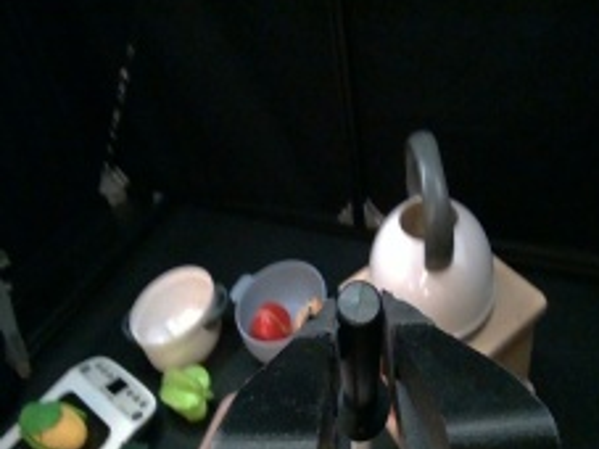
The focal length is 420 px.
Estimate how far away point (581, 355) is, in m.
0.477
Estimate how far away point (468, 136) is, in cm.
54.1
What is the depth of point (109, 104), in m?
0.823
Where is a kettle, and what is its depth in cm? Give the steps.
Pixel: (431, 252)
Opposite edges: (388, 216), (488, 249)
Apparent size = sqrt((488 - 388)^2 + (249 - 216)^2) = 105 px
Real size: about 9.4 cm
Depth = focal length * real size / apparent size = 420 * 9.4 / 105 = 37.6 cm
